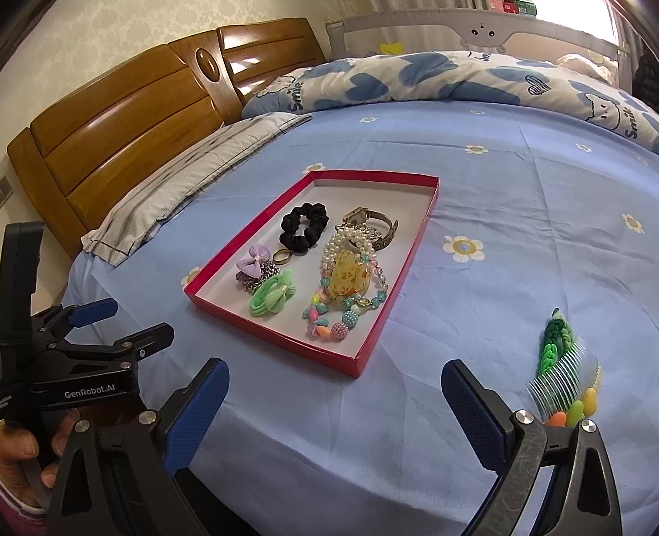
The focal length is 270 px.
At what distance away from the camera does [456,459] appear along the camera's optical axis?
12.1cm

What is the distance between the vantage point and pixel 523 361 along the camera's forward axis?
155 millimetres

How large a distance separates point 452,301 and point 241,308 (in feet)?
0.68

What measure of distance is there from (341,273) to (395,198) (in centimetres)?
18.4

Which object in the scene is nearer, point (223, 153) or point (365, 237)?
point (365, 237)

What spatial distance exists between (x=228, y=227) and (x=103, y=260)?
388 millimetres

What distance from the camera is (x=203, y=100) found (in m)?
0.88

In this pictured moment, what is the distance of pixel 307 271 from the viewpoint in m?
0.29

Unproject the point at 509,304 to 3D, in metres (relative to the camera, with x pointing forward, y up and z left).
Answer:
(0.197, -0.030, -0.158)

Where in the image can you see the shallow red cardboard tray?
(418, 229)

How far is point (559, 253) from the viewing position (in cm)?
22.0

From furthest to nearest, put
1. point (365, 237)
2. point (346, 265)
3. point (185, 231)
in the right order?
point (185, 231)
point (365, 237)
point (346, 265)

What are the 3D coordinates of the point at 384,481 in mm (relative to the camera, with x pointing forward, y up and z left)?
(123, -130, -34)

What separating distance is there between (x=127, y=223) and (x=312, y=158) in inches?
17.85

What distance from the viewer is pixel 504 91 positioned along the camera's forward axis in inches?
22.50

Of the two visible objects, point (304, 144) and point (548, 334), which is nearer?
point (548, 334)

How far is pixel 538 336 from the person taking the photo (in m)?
0.17

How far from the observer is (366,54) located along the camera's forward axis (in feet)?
4.44
